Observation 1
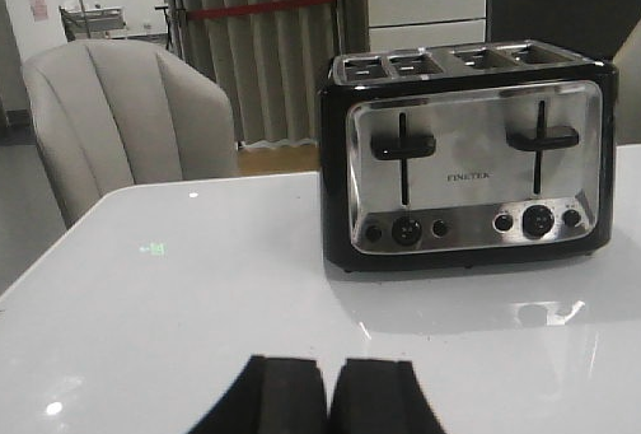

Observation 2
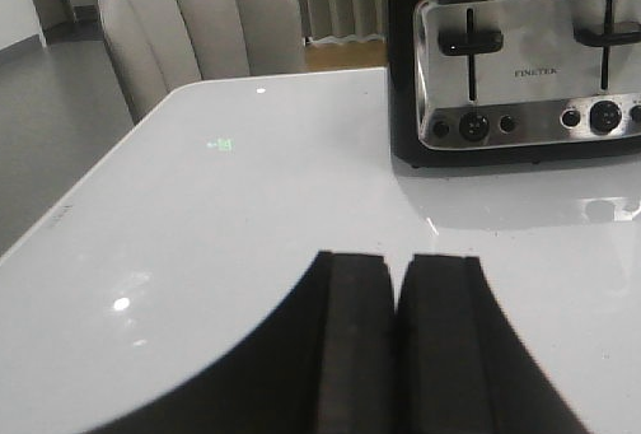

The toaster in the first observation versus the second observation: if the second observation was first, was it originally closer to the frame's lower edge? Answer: No
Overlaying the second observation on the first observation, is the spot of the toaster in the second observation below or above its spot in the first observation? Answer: Above
